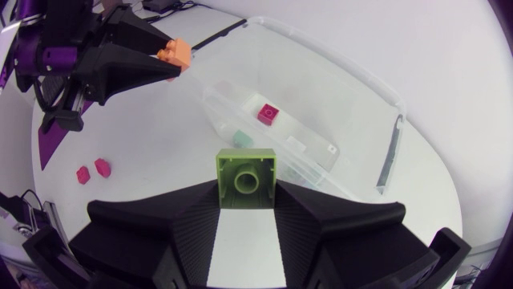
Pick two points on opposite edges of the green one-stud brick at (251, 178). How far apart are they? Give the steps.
Real span: about 3.0 cm
Opposite edges: (218, 178), (275, 178)
Span in pixels = 275 - 218 = 57 px
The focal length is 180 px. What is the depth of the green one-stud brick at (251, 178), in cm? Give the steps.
Distance from the camera = focal length * real span / span in pixels = 180 * 3.0 / 57 = 9.5 cm
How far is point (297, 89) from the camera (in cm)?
32.4
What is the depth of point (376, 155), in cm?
21.4
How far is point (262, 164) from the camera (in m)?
0.097
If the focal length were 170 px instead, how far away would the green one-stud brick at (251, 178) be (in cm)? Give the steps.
Distance from the camera = focal length * real span / span in pixels = 170 * 3.0 / 57 = 8.9 cm
